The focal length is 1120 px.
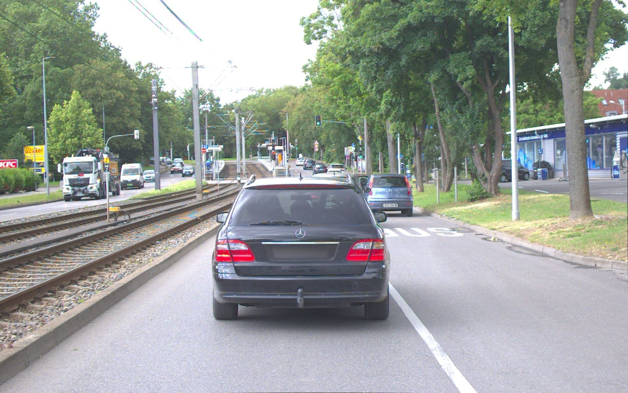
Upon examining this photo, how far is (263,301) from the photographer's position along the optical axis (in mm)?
10195

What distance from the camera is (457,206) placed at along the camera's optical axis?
3935 centimetres

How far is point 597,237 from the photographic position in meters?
19.6

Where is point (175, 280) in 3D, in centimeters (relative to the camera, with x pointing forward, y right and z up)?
(1578, -192, -123)

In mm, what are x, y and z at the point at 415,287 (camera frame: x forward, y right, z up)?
(15099, 1390, -1269)

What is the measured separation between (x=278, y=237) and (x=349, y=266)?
0.70 m

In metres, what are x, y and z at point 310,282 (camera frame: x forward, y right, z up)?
(10.26, -0.01, -0.82)

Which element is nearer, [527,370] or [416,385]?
[416,385]

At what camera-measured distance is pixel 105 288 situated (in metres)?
14.1

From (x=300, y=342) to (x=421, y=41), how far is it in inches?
1140

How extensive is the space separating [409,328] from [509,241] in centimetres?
1424

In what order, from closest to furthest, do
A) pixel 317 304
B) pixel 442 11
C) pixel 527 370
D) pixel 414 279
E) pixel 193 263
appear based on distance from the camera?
pixel 527 370
pixel 317 304
pixel 414 279
pixel 193 263
pixel 442 11

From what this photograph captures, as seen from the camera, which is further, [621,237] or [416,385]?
[621,237]

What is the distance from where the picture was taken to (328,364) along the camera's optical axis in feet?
29.9

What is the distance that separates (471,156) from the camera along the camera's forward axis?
41804mm

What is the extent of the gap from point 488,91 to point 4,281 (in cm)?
2880

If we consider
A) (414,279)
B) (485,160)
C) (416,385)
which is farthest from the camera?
(485,160)

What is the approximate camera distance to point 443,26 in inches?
1499

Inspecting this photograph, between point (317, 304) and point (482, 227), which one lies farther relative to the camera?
point (482, 227)

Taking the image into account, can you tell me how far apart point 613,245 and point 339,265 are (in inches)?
377

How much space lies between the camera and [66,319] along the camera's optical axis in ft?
36.4

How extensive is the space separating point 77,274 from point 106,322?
5706 millimetres

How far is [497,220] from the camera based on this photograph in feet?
97.4
